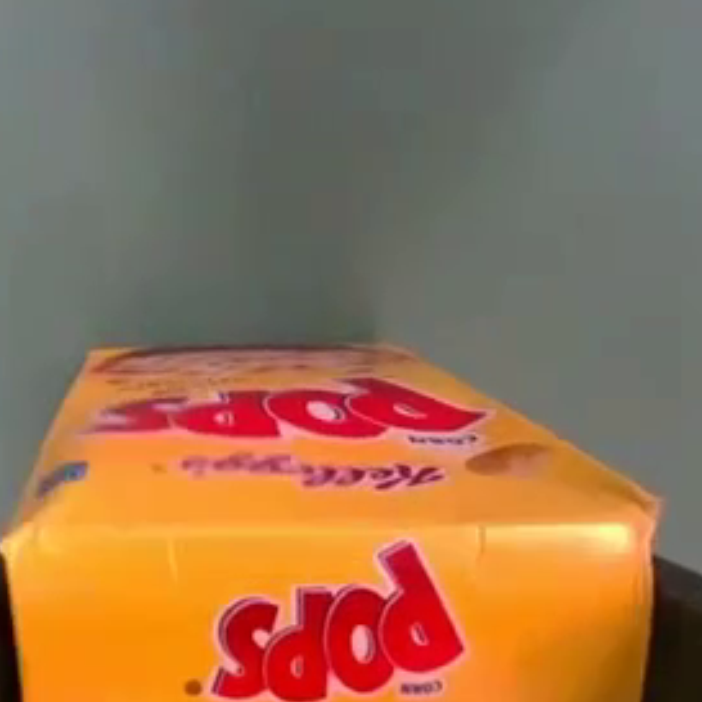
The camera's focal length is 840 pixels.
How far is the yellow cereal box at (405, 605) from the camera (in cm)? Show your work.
Physical size ≈ 6.4 cm
Edges: (15, 612), (650, 601)
Size in the image = √((650 - 15)² + (612 - 601)²) = 635 px
Depth = focal length × physical size / size in the image = 840 × 6.4 / 635 = 8.5 cm
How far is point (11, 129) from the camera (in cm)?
18.9
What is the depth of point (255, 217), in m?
0.20
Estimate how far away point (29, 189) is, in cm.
19.3
